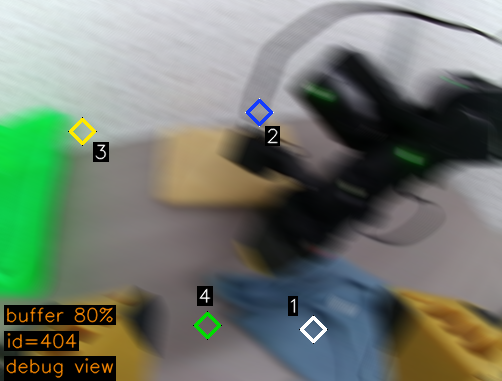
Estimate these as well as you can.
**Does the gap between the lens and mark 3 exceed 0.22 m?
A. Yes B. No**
A. Yes

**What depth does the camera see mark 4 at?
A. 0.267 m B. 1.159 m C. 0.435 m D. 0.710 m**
A. 0.267 m

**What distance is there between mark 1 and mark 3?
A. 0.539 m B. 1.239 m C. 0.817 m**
A. 0.539 m

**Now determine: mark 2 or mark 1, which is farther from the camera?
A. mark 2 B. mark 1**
A. mark 2

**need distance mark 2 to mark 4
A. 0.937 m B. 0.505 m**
B. 0.505 m

